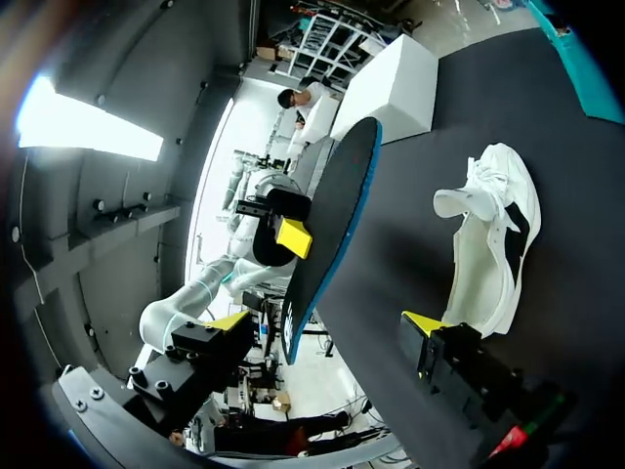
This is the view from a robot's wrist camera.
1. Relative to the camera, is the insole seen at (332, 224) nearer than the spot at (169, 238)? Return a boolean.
True
